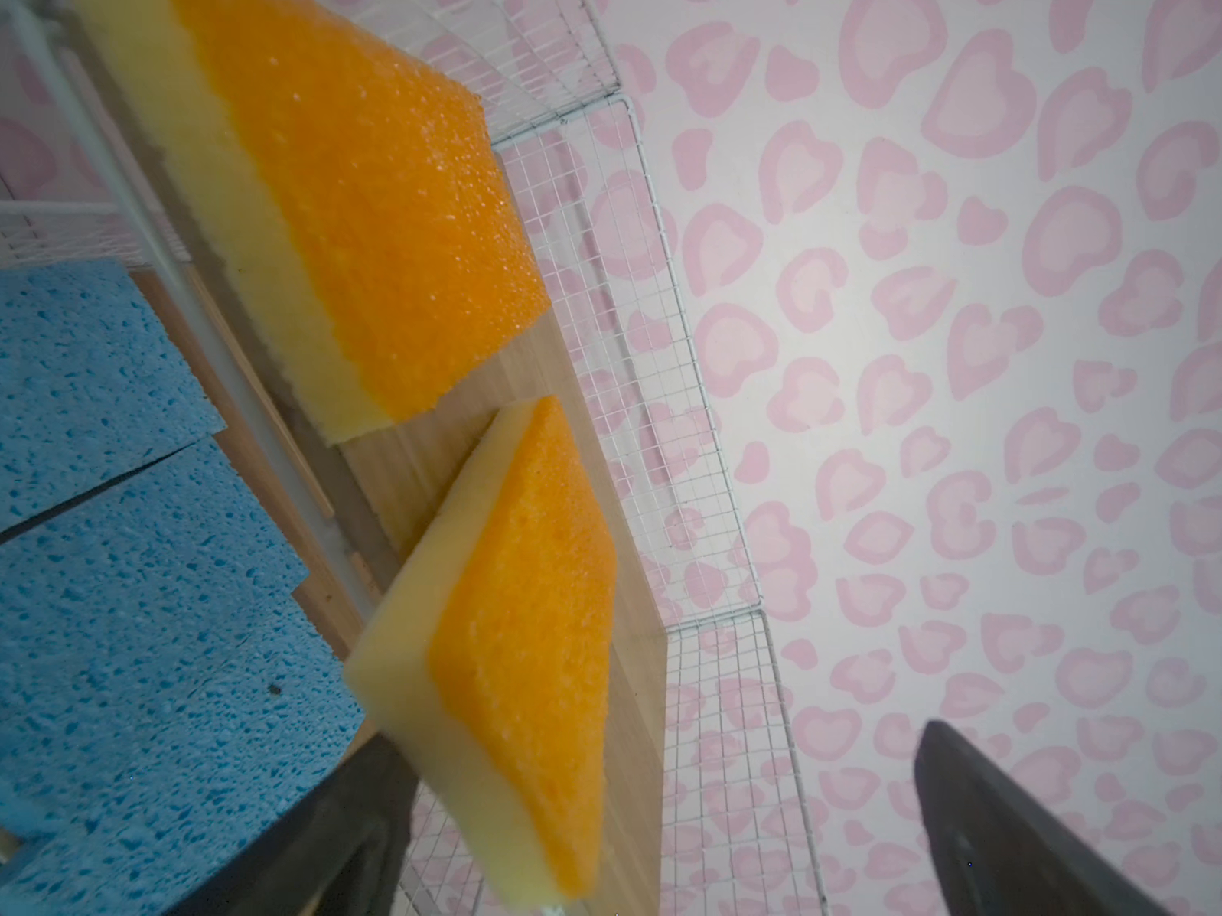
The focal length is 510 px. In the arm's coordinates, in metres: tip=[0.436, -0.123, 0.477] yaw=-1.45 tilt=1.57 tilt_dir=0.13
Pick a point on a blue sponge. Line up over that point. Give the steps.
Blue sponge: at (76, 394)
Where the gripper would land: (540, 779)
Error right in the picture ~ -0.081 m
Error up in the picture ~ 0.122 m
Picture right, in the arm's axes = (cos(yaw), sin(yaw)) = (cos(-1.45), sin(-1.45)) = (0.121, -0.993)
Picture up, in the arm's axes = (-sin(yaw), cos(yaw)) = (0.993, 0.121)
Move = error right * picture right + error up * picture up = -0.081 * (0.121, -0.993) + 0.122 * (0.993, 0.121) = (0.111, 0.095) m
Goal = tip + move = (0.436, -0.123) + (0.111, 0.095) = (0.547, -0.028) m
Length of the move = sqrt(0.111**2 + 0.095**2) = 0.146 m
Lined up before moving (within 0.02 m)? 0.146 >= 0.02, so no
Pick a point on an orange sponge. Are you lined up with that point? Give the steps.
Orange sponge: at (331, 164)
Where the gripper would land: (540, 779)
Error right in the picture ~ -0.102 m
Error up in the picture ~ 0.044 m
Picture right, in the arm's axes = (cos(yaw), sin(yaw)) = (cos(-1.45), sin(-1.45)) = (0.121, -0.993)
Picture up, in the arm's axes = (-sin(yaw), cos(yaw)) = (0.993, 0.121)
Move = error right * picture right + error up * picture up = -0.102 * (0.121, -0.993) + 0.044 * (0.993, 0.121) = (0.031, 0.107) m
Goal = tip + move = (0.436, -0.123) + (0.031, 0.107) = (0.467, -0.016) m
Length of the move = sqrt(0.031**2 + 0.107**2) = 0.111 m
Lined up (within 0.02 m)? 0.111 >= 0.02, so no
